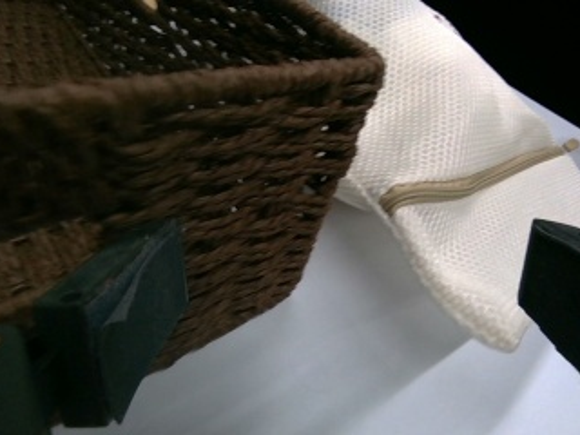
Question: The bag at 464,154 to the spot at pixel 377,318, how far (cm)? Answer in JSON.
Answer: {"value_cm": 10.4}

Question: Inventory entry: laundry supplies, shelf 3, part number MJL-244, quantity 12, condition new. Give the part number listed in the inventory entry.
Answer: MJL-244

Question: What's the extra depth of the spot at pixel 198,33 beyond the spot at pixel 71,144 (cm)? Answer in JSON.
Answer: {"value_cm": 12.0}

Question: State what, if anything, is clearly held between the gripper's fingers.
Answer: Nothing

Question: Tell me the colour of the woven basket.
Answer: The woven basket is dark brown.

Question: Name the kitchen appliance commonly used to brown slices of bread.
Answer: A toaster

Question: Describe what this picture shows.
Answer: A dark brown woven basket sits on a pale surface next to a white mesh item with a beige zipper, with dark gripper fingers at the edges of the view.

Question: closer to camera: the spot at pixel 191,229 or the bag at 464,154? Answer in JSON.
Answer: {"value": "spot at pixel 191,229"}

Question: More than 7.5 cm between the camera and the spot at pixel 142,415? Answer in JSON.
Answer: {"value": true}

